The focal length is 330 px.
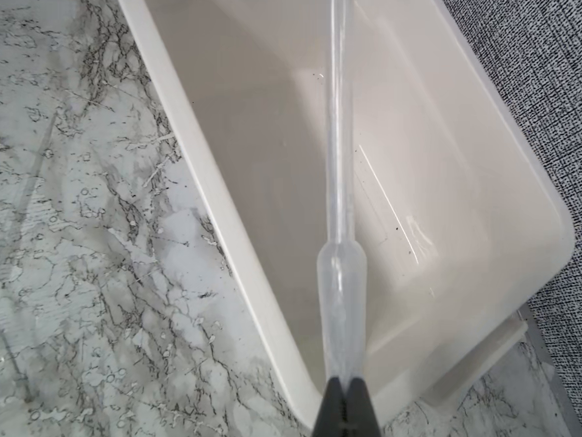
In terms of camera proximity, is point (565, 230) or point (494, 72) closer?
point (565, 230)

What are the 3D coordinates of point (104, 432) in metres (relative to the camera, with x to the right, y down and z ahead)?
(-0.136, 0.151, 0.283)

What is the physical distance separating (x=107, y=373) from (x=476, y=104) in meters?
0.354

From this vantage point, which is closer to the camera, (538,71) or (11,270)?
(11,270)

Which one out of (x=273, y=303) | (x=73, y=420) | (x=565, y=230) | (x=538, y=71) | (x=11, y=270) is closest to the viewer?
(x=273, y=303)

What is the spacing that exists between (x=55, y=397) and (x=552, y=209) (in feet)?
1.279

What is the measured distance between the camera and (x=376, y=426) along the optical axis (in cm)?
7.2

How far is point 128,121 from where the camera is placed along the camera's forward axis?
360mm

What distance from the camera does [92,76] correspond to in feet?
1.206

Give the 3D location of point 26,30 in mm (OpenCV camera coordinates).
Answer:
(-253, -173, 368)

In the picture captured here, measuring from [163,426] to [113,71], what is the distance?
318 mm

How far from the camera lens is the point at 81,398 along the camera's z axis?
0.942ft

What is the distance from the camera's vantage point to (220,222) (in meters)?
0.170

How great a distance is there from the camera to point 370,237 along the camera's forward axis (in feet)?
1.191

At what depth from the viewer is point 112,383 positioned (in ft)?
0.962

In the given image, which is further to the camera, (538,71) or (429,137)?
(538,71)

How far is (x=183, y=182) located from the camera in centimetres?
35.2

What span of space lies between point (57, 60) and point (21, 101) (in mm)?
51

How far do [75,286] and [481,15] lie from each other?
0.534m

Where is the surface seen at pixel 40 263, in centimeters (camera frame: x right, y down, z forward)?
(-19.8, 3.4, 31.0)

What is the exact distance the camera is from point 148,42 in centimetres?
18.9

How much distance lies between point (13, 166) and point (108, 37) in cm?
15.5

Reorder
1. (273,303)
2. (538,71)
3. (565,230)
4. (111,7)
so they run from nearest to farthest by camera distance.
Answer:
1. (273,303)
2. (565,230)
3. (538,71)
4. (111,7)
